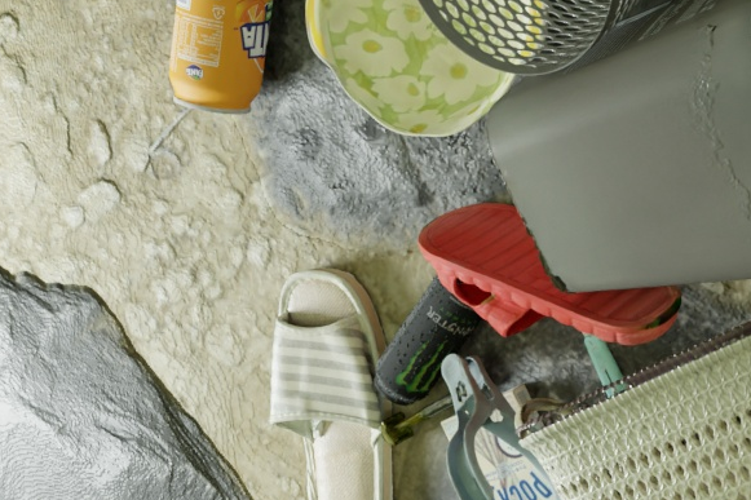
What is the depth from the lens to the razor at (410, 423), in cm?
103.5
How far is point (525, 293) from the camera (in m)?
0.890
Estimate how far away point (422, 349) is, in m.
0.980
